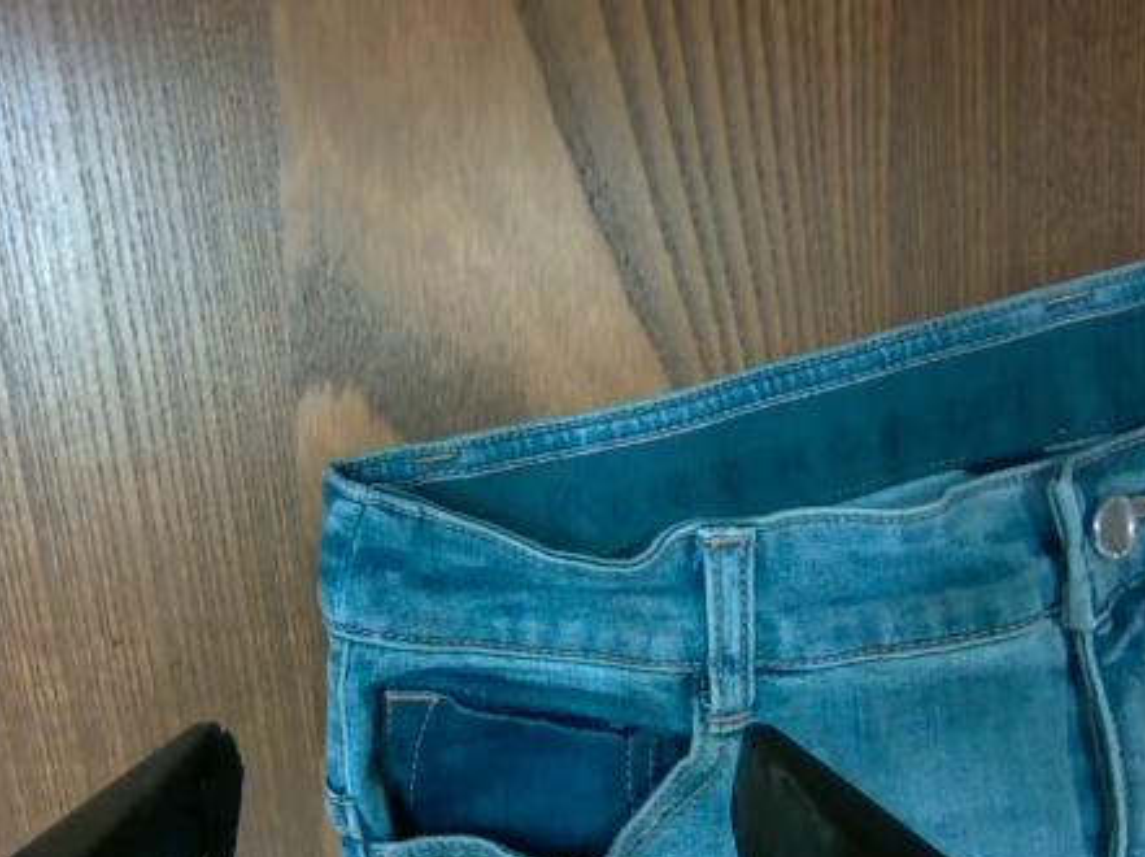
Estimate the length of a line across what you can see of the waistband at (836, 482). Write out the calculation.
Real size: about 7.6 cm
Opposite edges: (805, 356), (879, 654)
Size in the image = sqrt((879 - 805)^2 + (654 - 356)^2) = 307 px
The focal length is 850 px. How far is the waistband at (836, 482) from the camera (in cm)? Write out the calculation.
Depth = focal length * real size / size in the image = 850 * 7.6 / 307 = 21.0 cm
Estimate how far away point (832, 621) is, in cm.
20.6
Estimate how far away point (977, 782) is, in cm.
21.2
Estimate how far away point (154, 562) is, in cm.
21.9
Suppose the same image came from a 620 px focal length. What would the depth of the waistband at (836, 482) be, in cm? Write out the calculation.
Depth = focal length * real size / size in the image = 620 * 7.6 / 307 = 15.3 cm
